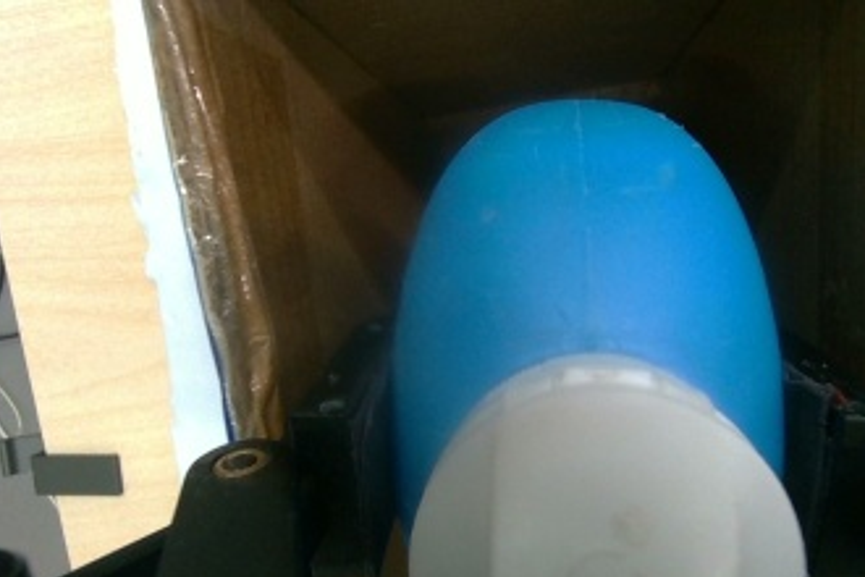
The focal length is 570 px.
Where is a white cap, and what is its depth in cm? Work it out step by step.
Pixel: (606, 517)
Endpoints: (425, 491), (782, 491)
Apparent size = 782 - 425 = 357 px
Actual size ≈ 3.7 cm
Distance = focal length × actual size / apparent size = 570 × 3.7 / 357 = 5.9 cm
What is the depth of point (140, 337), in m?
0.272
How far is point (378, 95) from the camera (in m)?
0.149
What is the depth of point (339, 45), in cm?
10.9
